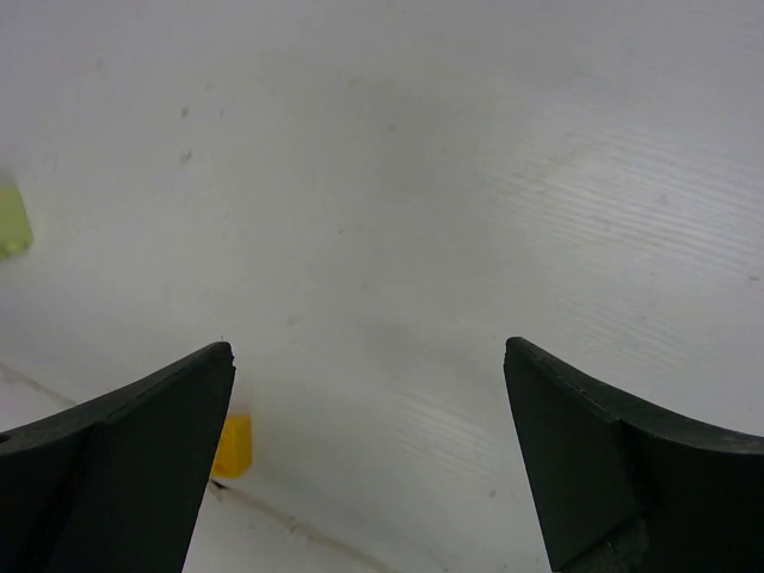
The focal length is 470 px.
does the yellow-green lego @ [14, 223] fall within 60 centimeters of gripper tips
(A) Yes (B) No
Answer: (A) Yes
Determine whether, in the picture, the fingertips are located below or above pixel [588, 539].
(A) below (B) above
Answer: (B) above
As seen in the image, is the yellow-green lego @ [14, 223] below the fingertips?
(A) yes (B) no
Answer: (B) no
